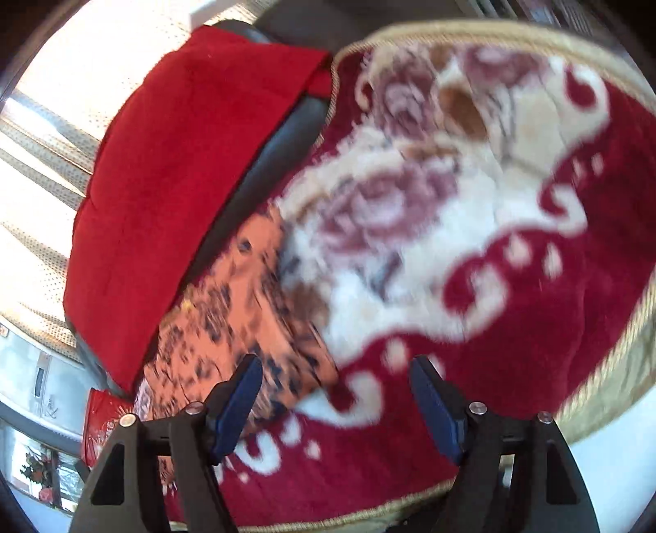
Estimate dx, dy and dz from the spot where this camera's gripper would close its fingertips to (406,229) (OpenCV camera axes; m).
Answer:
(0.058, -0.080, 0.058)

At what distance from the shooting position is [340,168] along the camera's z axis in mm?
295

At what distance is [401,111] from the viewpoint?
0.245 metres

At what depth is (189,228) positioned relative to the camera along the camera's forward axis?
481 millimetres

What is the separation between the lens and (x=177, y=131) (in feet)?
1.331

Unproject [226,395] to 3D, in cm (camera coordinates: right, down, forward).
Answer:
(-3.9, 4.1, 8.2)

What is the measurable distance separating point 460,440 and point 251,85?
582 millimetres

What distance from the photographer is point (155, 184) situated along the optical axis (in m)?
0.449

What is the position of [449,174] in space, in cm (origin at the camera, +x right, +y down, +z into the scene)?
(10.2, -9.6, 18.4)

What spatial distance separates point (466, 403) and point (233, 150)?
0.528m

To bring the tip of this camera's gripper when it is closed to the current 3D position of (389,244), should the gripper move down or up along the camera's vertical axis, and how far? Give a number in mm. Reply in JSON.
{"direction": "up", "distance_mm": 69}

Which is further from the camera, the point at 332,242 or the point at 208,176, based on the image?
the point at 208,176

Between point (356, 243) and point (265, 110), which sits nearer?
point (356, 243)

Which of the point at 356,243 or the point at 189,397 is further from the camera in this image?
the point at 189,397

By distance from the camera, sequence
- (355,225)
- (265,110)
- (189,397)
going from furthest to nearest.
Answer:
1. (265,110)
2. (189,397)
3. (355,225)

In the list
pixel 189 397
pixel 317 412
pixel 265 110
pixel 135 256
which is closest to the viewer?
pixel 317 412

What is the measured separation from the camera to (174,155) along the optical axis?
0.426 metres

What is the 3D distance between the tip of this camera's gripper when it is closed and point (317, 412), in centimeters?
8.0

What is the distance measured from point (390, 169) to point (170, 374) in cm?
43.1

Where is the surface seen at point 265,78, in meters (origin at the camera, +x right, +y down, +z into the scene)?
(-0.129, -0.413, 0.363)

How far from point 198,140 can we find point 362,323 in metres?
0.510

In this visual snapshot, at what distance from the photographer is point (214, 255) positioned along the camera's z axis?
19.63 inches

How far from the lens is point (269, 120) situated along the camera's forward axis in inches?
15.74

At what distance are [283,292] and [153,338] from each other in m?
0.609

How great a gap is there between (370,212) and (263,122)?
35.1cm

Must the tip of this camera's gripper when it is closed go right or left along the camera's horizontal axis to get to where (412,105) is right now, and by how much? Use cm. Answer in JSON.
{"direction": "right", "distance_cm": 9.3}

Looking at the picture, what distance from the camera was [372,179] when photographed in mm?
241
